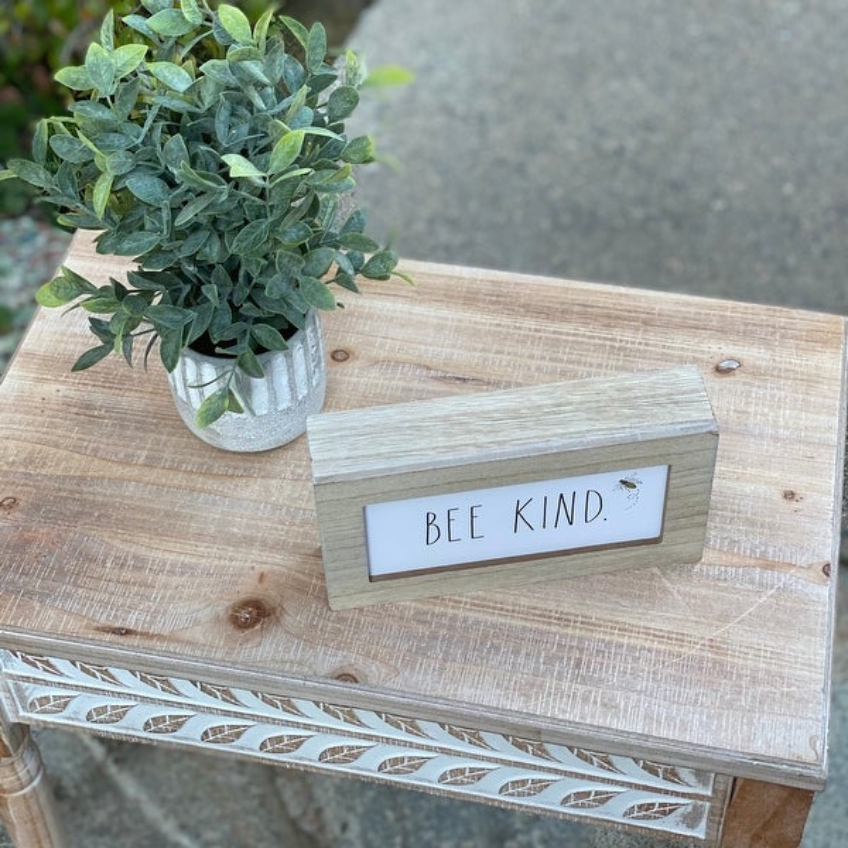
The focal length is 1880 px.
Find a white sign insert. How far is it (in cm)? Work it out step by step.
Pixel: (515, 522)
Endpoints: (368, 544), (664, 499)
Size in pixels = √((664 - 368)² + (544 - 499)²) = 299 px
Physical size ≈ 17.7 cm
Depth = focal length · physical size / size in pixels = 1880 · 17.7 / 299 = 111.3 cm
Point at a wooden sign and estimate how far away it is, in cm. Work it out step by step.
Pixel: (512, 486)
Endpoints: (320, 517), (715, 450)
Size in pixels = √((715 - 320)² + (517 - 450)²) = 401 px
Physical size ≈ 23.2 cm
Depth = focal length · physical size / size in pixels = 1880 · 23.2 / 401 = 108.8 cm
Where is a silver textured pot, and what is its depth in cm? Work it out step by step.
Pixel: (256, 395)
Endpoints: (180, 414), (325, 373)
Size in pixels = √((325 - 180)² + (414 - 373)²) = 151 px
Physical size ≈ 9.6 cm
Depth = focal length · physical size / size in pixels = 1880 · 9.6 / 151 = 119.5 cm
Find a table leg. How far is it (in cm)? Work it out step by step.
Pixel: (765, 816)
Endpoints: (724, 823), (809, 807)
Size in pixels = √((809 - 724)² + (823 - 807)²) = 86 px
Physical size ≈ 5.2 cm
Depth = focal length · physical size / size in pixels = 1880 · 5.2 / 86 = 113.7 cm
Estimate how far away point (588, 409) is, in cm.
108.4
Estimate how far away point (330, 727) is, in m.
1.183
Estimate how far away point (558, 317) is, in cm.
131.0
